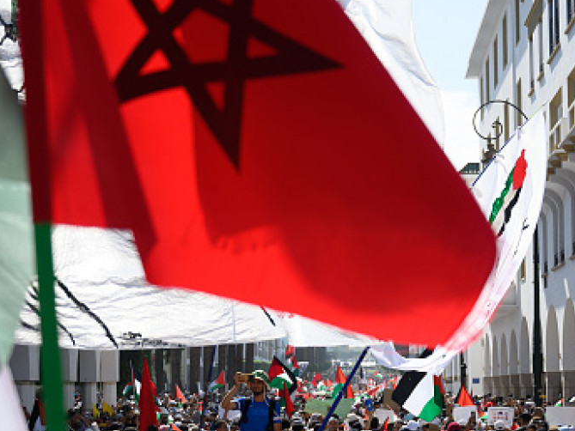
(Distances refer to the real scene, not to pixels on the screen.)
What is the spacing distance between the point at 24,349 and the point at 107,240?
85.7ft

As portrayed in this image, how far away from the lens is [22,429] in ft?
9.84

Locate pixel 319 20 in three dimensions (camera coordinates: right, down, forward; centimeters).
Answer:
(9, -54, 372)

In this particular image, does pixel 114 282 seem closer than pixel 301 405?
Yes

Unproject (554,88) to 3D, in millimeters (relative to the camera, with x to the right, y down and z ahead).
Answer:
(8171, -3902, 41006)

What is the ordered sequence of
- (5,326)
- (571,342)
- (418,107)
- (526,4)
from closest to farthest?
(5,326) → (418,107) → (571,342) → (526,4)

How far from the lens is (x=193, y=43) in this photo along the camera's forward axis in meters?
3.76

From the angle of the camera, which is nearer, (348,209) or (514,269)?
(348,209)

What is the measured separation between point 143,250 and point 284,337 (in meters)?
7.41

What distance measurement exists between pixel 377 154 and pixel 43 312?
1.23 metres

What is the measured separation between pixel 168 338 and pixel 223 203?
19.1 feet

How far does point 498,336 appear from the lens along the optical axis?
61741 millimetres

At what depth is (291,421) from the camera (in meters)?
19.1

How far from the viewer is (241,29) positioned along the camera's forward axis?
3736 mm

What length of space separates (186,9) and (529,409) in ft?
85.6

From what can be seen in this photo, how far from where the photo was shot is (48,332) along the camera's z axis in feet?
9.48

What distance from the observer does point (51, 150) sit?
10.9 feet

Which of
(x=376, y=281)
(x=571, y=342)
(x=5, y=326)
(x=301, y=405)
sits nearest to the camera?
(x=5, y=326)

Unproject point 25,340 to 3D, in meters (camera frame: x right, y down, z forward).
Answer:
(-1.70, 0.81, 8.83)

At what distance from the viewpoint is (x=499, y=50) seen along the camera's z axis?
5801 centimetres

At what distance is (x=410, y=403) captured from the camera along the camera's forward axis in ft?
68.3

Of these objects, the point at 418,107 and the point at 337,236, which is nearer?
the point at 337,236

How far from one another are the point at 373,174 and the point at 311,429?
1644cm
